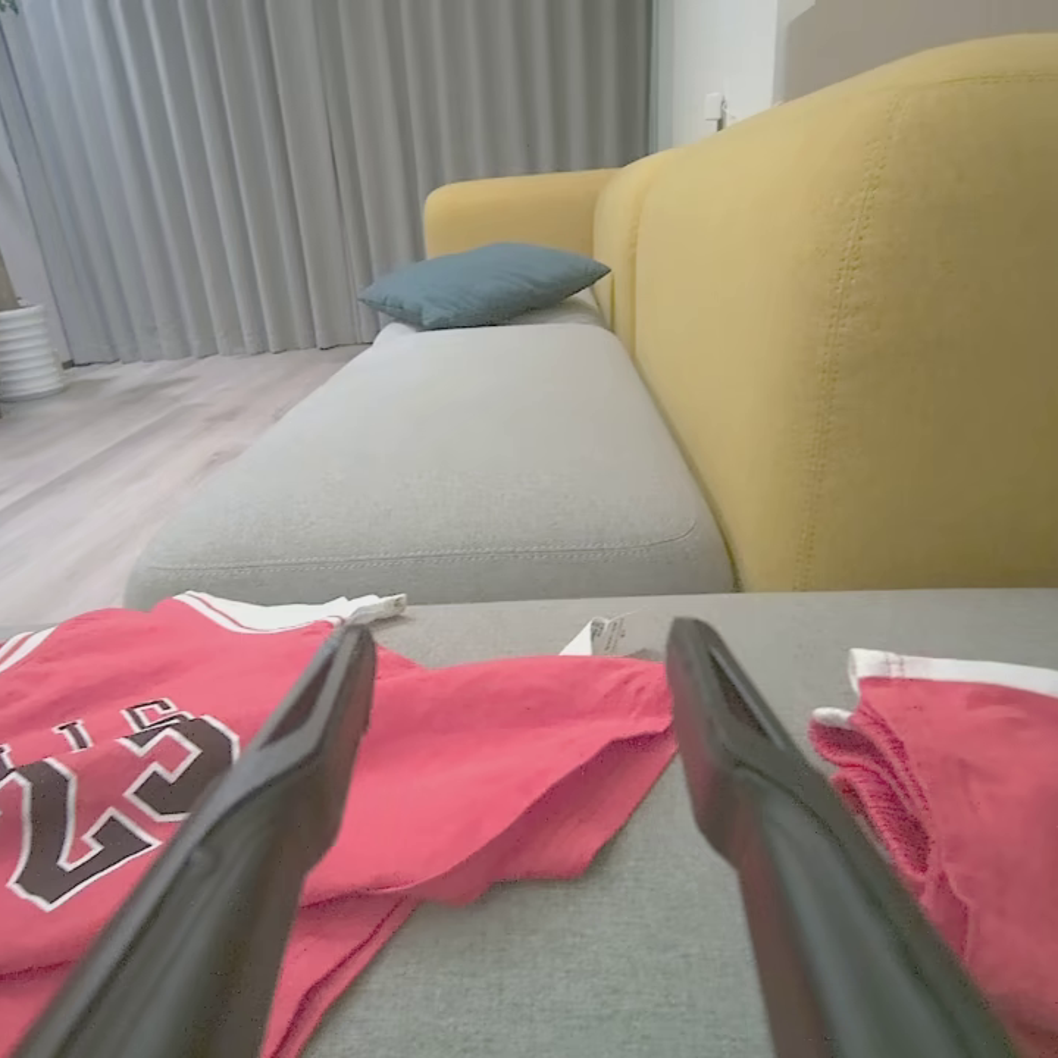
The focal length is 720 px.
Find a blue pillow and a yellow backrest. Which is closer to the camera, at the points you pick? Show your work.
Blue pillow: pixel (500, 281), depth: about 161.5 cm
Yellow backrest: pixel (951, 266), depth: about 43.9 cm
Compare the depths: 43.9 < 161.5
Closer to the camera: yellow backrest
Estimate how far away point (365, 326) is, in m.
3.605
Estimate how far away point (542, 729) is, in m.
0.312
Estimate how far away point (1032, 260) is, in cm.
43.1
